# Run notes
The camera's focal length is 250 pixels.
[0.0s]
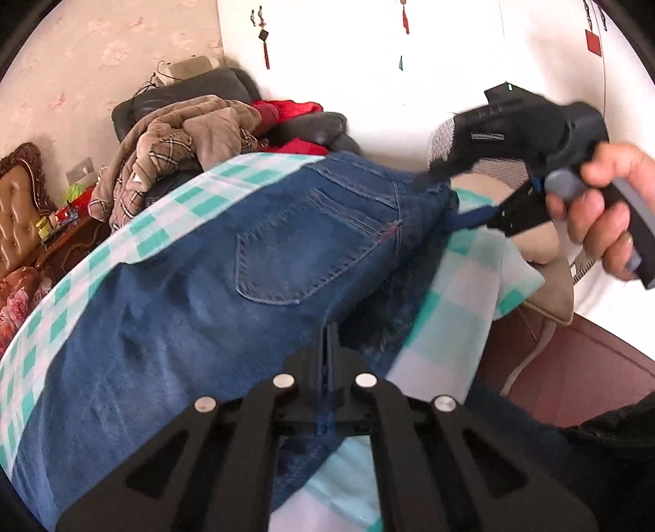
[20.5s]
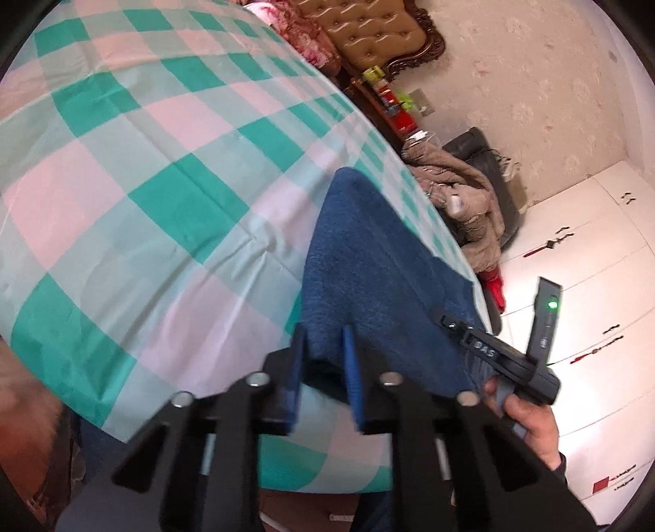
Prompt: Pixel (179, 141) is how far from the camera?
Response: I'd estimate 126 millimetres.

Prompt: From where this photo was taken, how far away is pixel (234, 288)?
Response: I'd say 124 millimetres.

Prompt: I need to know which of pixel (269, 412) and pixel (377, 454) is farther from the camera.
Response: Pixel (377, 454).

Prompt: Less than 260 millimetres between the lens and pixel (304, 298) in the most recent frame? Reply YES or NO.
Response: YES

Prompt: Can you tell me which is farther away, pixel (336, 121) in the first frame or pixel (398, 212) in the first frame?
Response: I'd go with pixel (336, 121) in the first frame.

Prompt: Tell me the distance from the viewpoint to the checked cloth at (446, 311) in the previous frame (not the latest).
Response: The depth is 173 millimetres.

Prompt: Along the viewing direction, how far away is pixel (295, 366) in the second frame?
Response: Maybe 86 millimetres.

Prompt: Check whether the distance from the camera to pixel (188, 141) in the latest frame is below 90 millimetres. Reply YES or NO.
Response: NO

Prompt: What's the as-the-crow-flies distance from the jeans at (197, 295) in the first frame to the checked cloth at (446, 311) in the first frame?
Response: Straight line: 199 millimetres.

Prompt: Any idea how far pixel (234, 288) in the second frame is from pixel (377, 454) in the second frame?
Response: That's roughly 152 millimetres.

